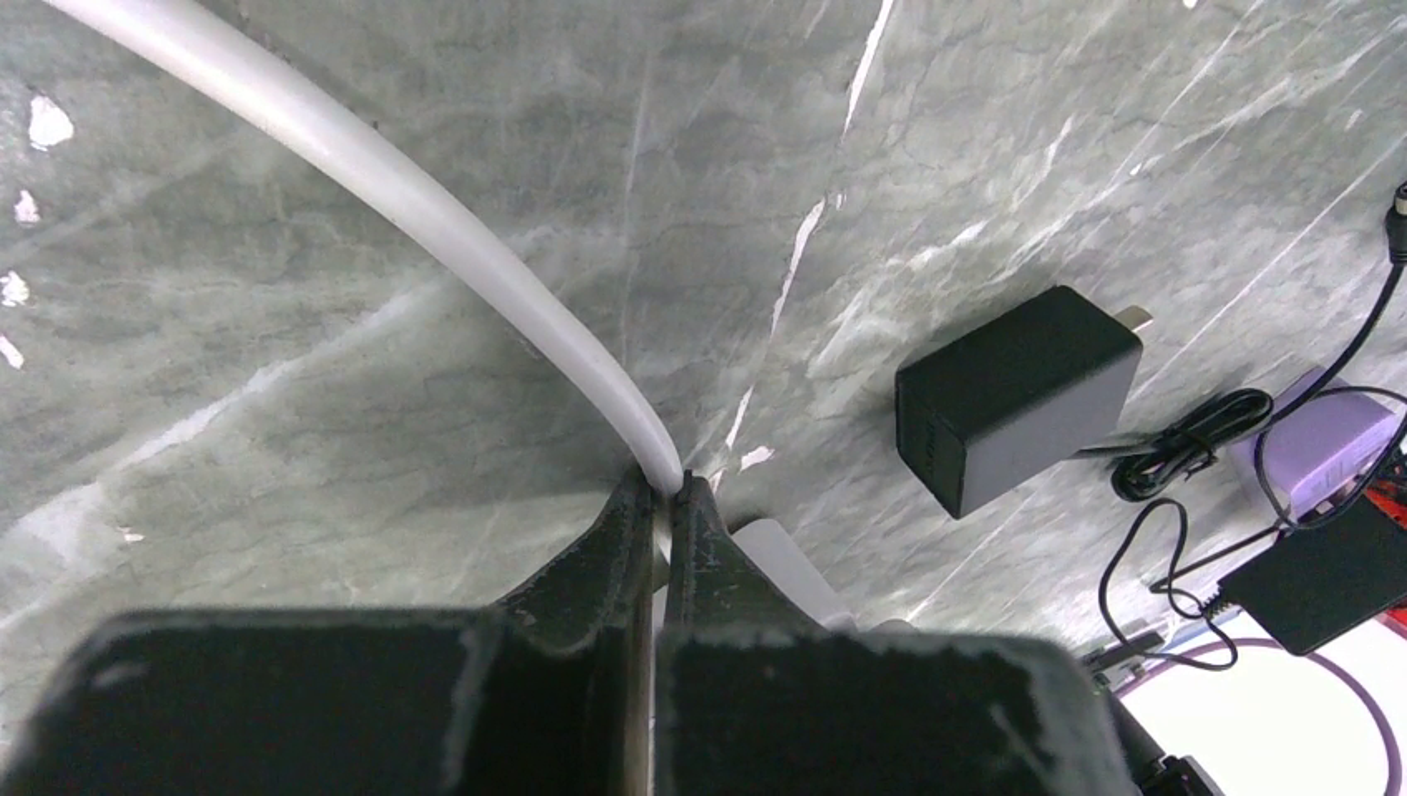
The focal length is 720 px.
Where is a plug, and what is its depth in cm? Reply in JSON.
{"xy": [1009, 398], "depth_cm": 15.3}
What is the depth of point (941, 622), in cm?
30.1
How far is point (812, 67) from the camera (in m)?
0.11
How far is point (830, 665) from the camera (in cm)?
3.3
